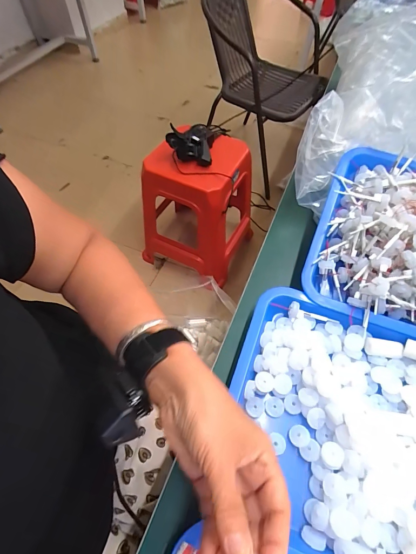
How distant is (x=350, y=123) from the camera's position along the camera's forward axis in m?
0.45

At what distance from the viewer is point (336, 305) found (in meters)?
0.37

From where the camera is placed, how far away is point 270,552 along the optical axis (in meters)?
0.19

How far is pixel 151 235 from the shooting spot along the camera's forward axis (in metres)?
1.20

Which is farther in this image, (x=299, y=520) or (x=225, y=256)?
(x=225, y=256)

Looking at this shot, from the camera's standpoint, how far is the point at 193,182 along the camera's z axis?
94.8 centimetres

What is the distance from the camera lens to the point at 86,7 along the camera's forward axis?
201.2 cm

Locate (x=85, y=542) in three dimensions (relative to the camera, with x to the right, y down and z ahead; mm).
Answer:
(-140, 303, 343)

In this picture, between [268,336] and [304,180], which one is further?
[304,180]

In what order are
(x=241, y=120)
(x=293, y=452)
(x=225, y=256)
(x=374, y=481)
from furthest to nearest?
1. (x=241, y=120)
2. (x=225, y=256)
3. (x=293, y=452)
4. (x=374, y=481)

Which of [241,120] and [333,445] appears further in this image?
[241,120]

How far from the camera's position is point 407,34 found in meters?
0.51

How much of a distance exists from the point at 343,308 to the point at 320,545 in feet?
0.77

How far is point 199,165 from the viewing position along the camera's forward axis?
3.158 ft

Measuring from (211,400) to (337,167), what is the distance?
16.11 inches

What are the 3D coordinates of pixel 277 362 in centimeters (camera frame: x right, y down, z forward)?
(8.0, 9.8, 34.3)

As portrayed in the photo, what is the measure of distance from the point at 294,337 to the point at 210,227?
2.384ft

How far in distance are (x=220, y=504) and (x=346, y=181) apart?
41.8 centimetres

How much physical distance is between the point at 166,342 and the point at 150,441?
0.713 ft

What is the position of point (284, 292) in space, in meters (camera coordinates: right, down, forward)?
(0.097, 0.020, 0.380)

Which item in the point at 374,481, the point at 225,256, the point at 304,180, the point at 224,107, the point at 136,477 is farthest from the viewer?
the point at 224,107

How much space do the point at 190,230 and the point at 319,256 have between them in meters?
1.11

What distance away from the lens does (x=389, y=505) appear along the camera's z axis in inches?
10.58
